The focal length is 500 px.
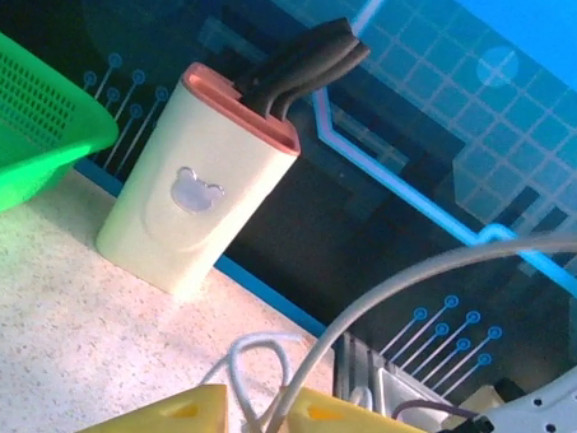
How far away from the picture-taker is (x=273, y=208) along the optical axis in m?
0.656

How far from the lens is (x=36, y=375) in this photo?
1.125ft

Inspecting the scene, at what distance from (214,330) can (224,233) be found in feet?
0.353

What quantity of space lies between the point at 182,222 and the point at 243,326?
5.97 inches

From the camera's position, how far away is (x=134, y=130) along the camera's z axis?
2.116 feet

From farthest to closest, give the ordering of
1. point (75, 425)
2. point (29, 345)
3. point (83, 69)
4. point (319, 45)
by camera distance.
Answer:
point (83, 69)
point (319, 45)
point (29, 345)
point (75, 425)

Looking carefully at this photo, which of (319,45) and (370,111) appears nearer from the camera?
(319,45)

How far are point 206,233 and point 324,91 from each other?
0.237 m

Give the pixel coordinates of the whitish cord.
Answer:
[237, 371]

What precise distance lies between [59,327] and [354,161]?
15.39 inches

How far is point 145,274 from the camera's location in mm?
507

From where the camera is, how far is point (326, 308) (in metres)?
0.690

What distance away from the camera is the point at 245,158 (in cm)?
45.3

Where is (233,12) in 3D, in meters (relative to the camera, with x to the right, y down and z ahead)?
(-0.065, -0.241, 0.586)

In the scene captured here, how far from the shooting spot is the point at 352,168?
0.628 m

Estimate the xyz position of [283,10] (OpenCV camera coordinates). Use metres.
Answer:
(-0.007, -0.237, 0.580)

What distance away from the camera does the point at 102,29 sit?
0.610m

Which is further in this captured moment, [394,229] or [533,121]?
[394,229]
